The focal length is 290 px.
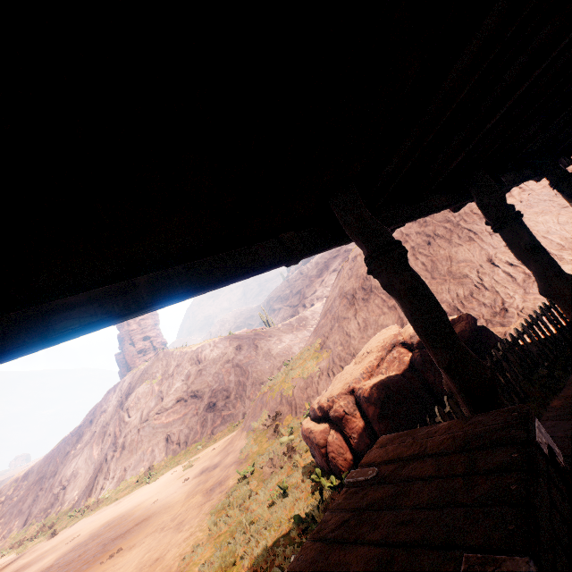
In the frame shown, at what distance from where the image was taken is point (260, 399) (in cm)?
1764

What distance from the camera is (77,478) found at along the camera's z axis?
35.1 m

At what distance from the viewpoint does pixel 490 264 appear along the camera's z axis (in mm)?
11211

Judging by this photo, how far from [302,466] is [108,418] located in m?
45.8

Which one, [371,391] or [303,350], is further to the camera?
[303,350]

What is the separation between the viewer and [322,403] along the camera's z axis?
6.50 m

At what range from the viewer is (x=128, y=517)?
1362cm

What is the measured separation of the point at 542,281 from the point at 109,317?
15.1 ft

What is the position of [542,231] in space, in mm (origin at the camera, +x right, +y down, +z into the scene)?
(9422, -2022, 10523)

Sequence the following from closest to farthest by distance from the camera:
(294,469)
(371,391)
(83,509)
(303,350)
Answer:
(371,391) → (294,469) → (303,350) → (83,509)

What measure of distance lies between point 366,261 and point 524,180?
190 inches

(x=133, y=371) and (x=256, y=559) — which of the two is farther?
(x=133, y=371)

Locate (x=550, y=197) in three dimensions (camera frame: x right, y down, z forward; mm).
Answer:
(10149, -3406, 10953)

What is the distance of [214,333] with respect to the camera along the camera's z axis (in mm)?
78250

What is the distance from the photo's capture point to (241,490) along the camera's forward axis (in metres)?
8.18

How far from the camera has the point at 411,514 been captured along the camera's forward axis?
120 cm

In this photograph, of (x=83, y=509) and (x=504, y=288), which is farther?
(x=83, y=509)

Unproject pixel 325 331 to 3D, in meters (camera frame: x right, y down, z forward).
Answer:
(2.58, 2.93, 18.55)

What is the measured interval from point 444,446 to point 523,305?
10.7 meters

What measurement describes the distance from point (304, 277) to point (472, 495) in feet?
203

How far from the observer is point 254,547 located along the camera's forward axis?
15.5 ft

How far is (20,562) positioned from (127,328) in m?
51.4

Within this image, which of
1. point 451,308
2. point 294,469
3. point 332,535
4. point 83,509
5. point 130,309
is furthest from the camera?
point 83,509
